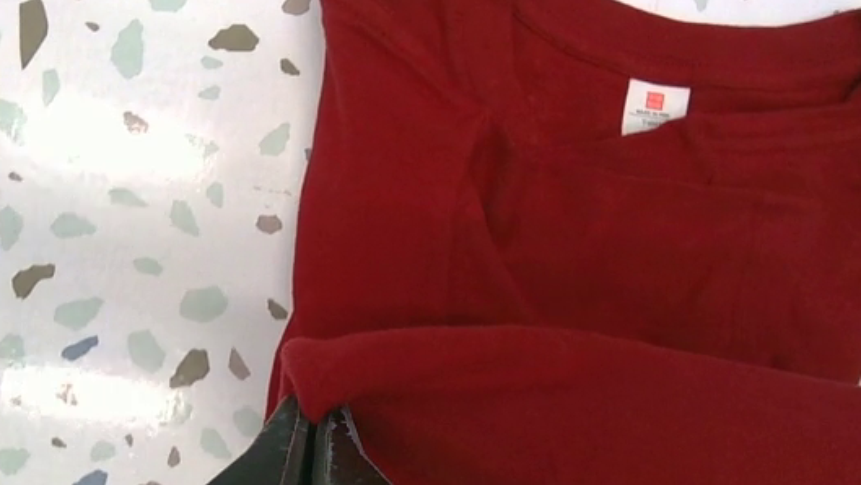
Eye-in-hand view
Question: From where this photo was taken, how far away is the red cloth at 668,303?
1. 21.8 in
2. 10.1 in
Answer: 2

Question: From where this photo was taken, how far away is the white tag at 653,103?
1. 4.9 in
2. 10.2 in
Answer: 2

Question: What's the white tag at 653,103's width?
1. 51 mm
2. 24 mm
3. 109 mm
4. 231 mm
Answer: 2

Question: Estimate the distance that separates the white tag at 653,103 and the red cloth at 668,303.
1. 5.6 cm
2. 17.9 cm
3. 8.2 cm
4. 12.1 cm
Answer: 3

